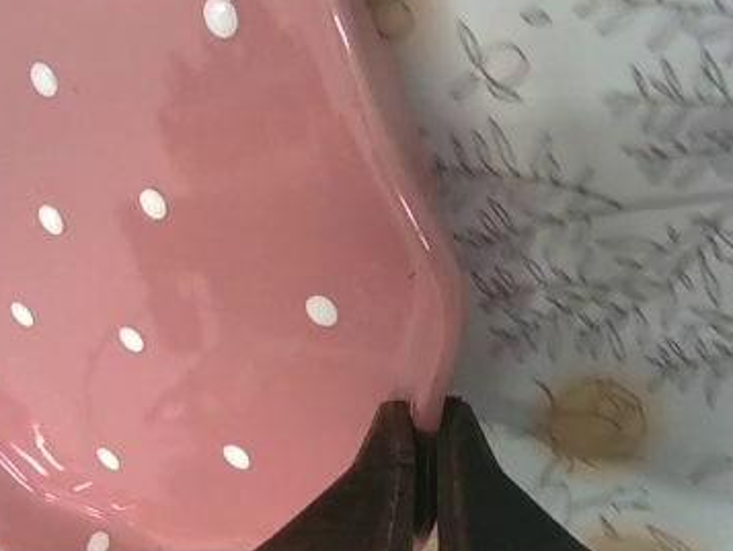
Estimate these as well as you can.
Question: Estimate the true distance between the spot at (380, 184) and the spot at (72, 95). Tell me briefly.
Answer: That's roughly 6.6 cm.

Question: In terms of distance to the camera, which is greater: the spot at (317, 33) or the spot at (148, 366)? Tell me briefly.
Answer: The spot at (148, 366) sits farther back.

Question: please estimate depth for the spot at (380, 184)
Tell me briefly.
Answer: That's 13.2 cm.

